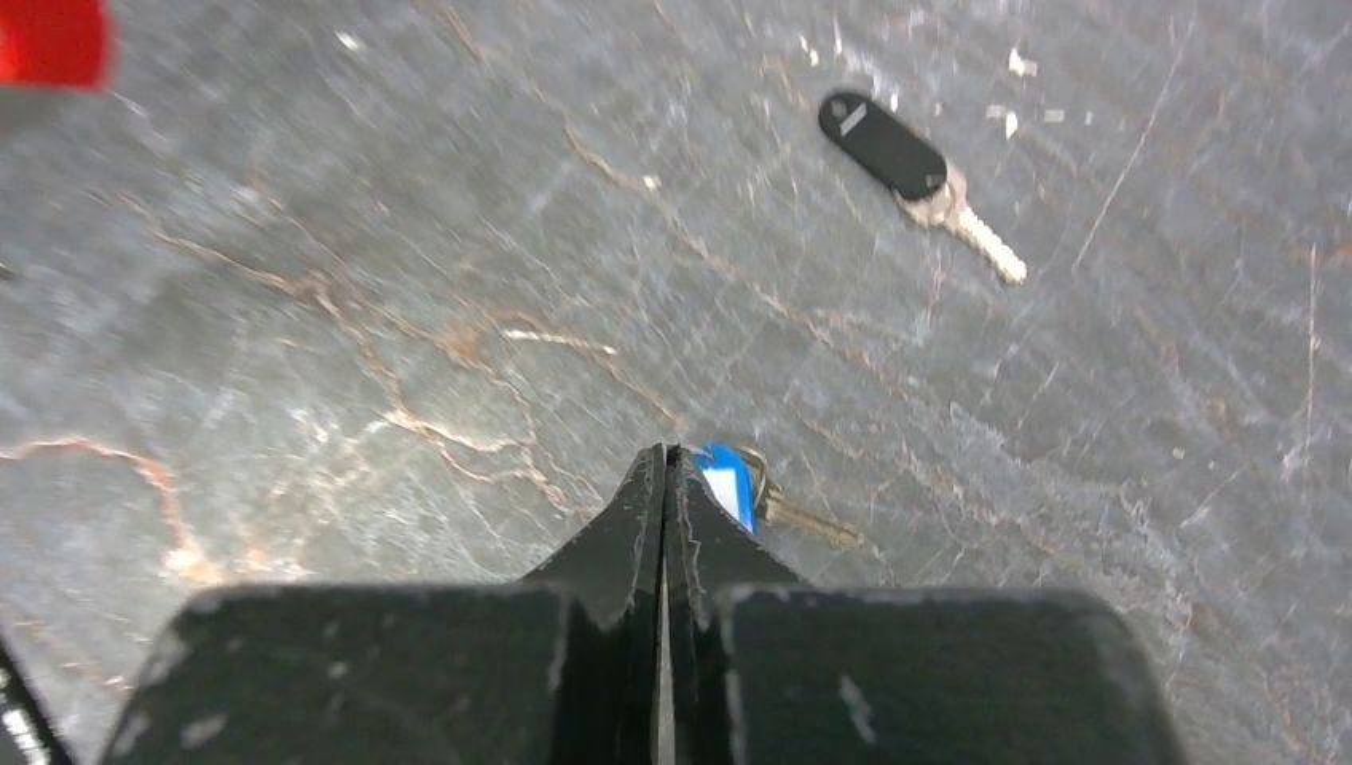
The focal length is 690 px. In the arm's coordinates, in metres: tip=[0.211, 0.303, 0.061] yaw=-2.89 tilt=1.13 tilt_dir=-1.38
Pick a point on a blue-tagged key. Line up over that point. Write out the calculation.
Blue-tagged key: at (719, 461)
Where the gripper would land: (645, 484)
Error right in the picture ~ 0.020 m
Error up in the picture ~ 0.005 m
Picture right, in the arm's axes = (cos(yaw), sin(yaw)) = (cos(-2.89), sin(-2.89)) = (-0.969, -0.249)
Picture up, in the arm's axes = (-sin(yaw), cos(yaw)) = (0.249, -0.969)
Move = error right * picture right + error up * picture up = 0.020 * (-0.969, -0.249) + 0.005 * (0.249, -0.969) = (-0.018, -0.010) m
New position = tip + move = (0.211, 0.303) + (-0.018, -0.010) = (0.193, 0.293) m
Distance to move = sqrt((-0.018)**2 + (-0.010)**2) = 0.021 m
Lined up before the move (within 0.02 m)? 0.021 >= 0.02, so no
